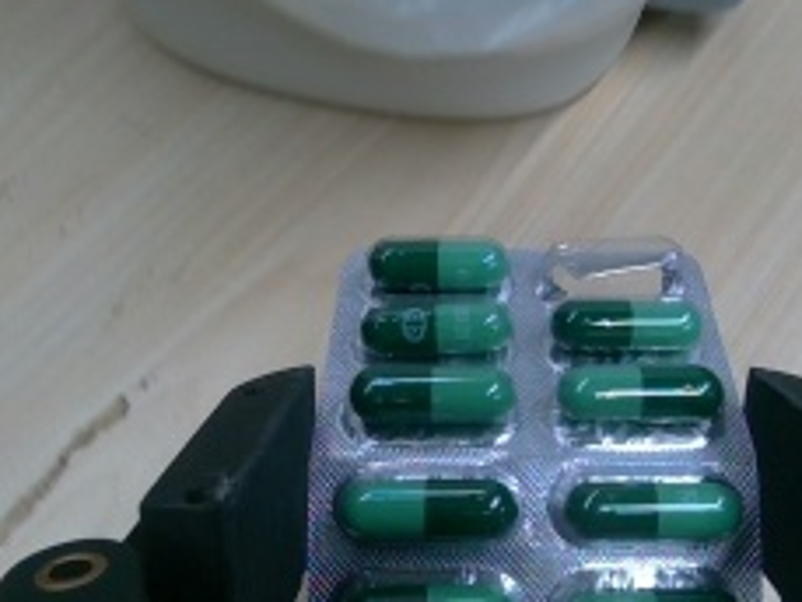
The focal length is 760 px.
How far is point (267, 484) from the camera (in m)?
0.076
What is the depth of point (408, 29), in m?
0.172
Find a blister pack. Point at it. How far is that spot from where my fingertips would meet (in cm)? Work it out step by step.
Where the fingertips would meet: pixel (527, 421), depth ≈ 11.4 cm
Blister pack: pixel (537, 537), depth ≈ 8.4 cm
Forward = object depth - fingertip depth = 8.4 - 11.4 = -3.0 cm
Right of the fingertips ≈ -0.1 cm
Down from the fingertips ≈ 1.1 cm
Distance = √(forward² + right² + down²) = √((-3.0)² + (-0.1)² + 1.1²) = 3.2 cm
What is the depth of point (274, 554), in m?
0.078
